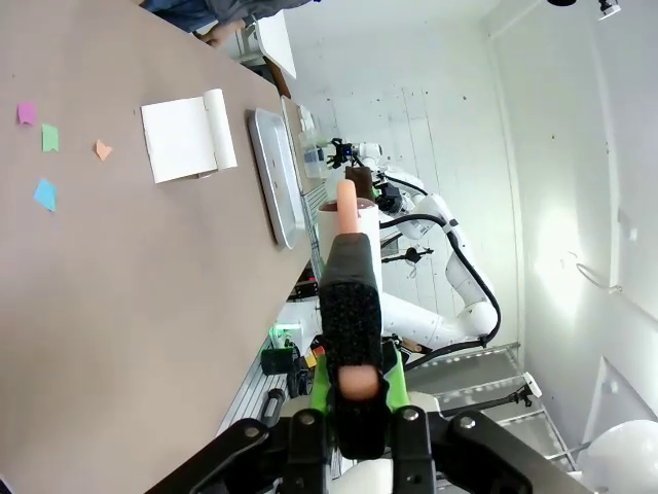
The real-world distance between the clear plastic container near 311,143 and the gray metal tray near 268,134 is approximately 1.411 m.
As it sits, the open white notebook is 0.087 m tall.
